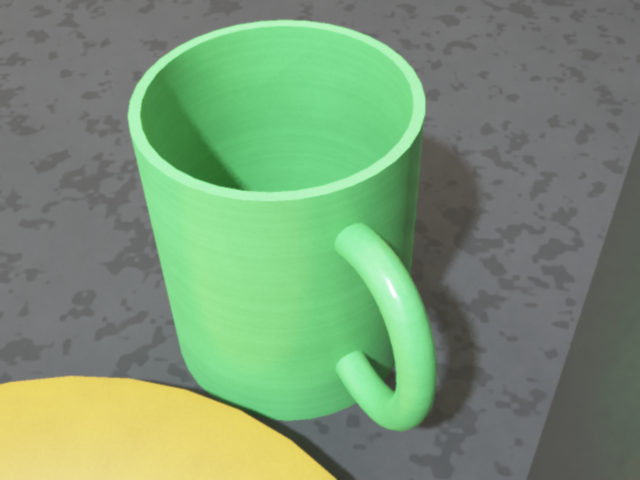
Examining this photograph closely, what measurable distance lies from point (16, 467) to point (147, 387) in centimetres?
4.3

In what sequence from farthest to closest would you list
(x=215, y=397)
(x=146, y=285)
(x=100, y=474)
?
(x=146, y=285) → (x=215, y=397) → (x=100, y=474)

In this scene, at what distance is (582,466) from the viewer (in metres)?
0.140

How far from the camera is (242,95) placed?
26.1 cm

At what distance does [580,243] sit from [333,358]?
122 millimetres

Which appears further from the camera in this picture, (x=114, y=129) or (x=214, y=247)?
(x=114, y=129)

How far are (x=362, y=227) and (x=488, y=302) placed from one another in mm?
105

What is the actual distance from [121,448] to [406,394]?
0.300ft

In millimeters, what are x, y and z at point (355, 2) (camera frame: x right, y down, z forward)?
(19, -124, 436)

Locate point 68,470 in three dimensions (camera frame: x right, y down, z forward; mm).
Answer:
(-73, 67, 241)

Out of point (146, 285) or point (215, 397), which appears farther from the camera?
point (146, 285)

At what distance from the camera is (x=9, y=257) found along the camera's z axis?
0.313 meters

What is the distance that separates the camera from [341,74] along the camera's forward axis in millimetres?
253

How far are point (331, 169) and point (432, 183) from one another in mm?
69

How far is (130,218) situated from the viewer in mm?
327

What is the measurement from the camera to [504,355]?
0.278 metres

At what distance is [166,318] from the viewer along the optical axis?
292 mm

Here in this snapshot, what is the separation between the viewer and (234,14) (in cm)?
43.0

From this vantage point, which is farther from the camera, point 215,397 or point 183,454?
point 215,397

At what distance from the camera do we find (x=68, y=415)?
0.250 m

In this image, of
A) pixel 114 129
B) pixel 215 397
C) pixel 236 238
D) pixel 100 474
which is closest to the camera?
pixel 236 238

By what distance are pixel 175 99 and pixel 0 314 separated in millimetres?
110

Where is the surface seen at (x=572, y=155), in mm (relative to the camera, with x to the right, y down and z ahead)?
(105, -35, 348)
